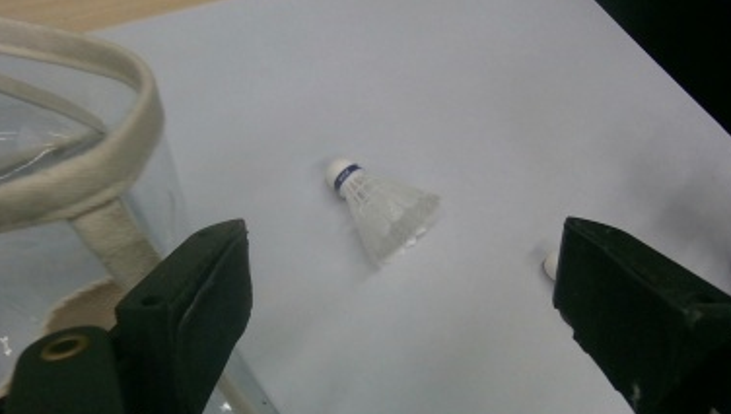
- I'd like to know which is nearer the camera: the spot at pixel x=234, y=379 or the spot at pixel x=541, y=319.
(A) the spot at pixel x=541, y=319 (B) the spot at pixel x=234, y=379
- B
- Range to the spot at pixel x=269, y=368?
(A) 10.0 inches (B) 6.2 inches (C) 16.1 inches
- A
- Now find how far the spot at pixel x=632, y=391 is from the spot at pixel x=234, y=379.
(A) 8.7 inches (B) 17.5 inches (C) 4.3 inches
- A
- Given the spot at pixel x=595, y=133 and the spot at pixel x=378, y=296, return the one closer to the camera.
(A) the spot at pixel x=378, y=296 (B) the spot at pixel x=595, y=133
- A
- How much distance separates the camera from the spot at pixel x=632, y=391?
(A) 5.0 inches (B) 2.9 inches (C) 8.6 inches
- B
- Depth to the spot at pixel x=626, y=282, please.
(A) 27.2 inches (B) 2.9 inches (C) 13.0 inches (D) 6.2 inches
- B
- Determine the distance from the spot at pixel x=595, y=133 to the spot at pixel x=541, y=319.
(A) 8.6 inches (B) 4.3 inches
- A
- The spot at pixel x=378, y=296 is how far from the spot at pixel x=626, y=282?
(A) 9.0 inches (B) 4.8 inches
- A
